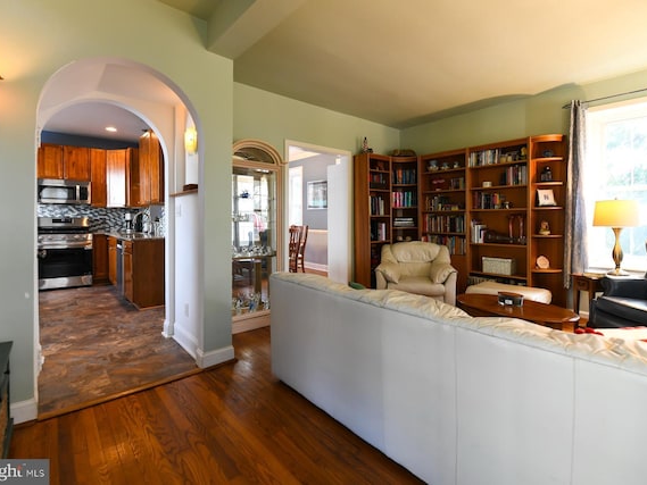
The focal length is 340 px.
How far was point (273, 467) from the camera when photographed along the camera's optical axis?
61.8 inches

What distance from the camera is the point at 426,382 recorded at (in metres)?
1.33

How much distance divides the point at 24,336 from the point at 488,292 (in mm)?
3804

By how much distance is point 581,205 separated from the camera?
369cm

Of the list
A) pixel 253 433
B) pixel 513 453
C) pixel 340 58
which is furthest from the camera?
pixel 340 58

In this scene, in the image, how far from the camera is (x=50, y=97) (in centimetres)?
297

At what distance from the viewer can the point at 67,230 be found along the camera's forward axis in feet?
20.2

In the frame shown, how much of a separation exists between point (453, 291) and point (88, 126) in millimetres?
5967

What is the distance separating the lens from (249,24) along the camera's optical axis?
7.43 feet

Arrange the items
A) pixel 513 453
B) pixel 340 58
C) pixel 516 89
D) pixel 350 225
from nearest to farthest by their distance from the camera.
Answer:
pixel 513 453 < pixel 340 58 < pixel 516 89 < pixel 350 225

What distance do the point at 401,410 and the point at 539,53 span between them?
3362 mm

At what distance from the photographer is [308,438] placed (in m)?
1.76

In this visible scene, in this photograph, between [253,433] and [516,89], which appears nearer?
[253,433]

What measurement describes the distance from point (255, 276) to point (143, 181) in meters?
2.46

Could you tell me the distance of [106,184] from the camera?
613cm

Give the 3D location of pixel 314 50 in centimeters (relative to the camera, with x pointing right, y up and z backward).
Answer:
(-8, 171, -299)

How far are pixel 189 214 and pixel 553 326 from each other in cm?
322

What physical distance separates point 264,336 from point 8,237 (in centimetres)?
215

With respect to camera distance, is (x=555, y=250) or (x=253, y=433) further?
(x=555, y=250)

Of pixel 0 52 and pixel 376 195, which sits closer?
pixel 0 52

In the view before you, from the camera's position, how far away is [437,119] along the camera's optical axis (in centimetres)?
503

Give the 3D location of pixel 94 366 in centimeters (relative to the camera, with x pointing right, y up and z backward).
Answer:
(-180, -98, -271)

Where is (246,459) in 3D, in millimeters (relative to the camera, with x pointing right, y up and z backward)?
(-369, -1042, -1628)
